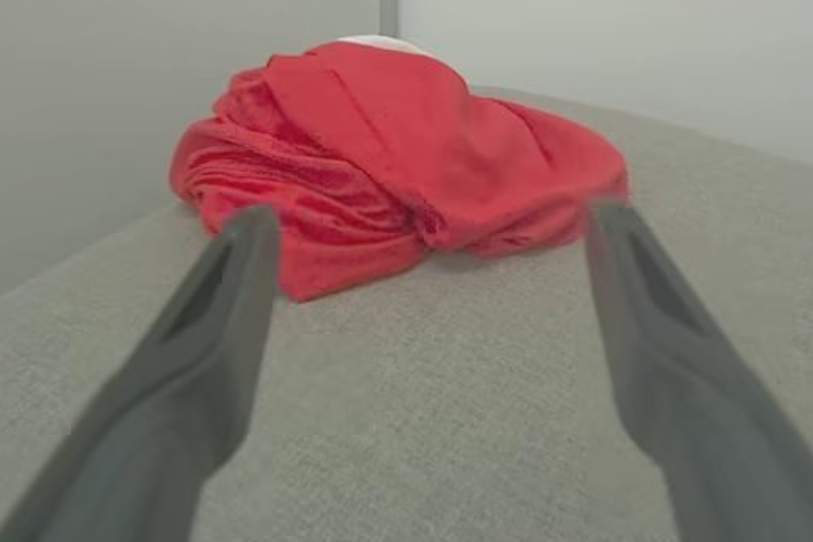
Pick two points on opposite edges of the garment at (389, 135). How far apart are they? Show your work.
True span ≈ 12.0 cm
Opposite edges: (368, 39), (418, 264)
Span in pixels = √((418 - 368)² + (264 - 39)²) = 230 px
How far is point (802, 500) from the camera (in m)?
0.062
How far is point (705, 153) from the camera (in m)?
0.516
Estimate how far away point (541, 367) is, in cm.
31.3
